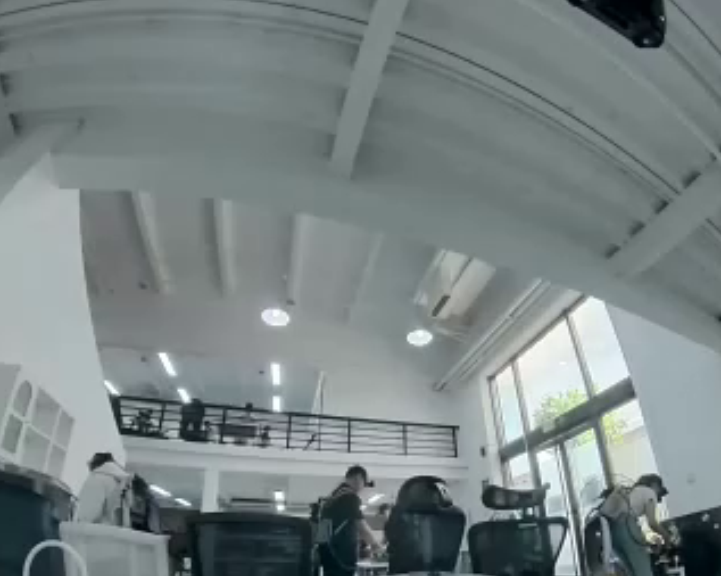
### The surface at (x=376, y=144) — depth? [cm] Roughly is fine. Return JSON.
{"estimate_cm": 167}

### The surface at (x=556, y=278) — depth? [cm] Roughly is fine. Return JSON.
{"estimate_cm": 192}

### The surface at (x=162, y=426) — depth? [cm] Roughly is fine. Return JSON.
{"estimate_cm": 577}

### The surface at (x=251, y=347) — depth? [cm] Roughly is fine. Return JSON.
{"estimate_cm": 676}

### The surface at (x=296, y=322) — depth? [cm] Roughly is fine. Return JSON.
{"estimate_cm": 713}

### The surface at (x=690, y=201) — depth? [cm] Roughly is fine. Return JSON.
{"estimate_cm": 148}

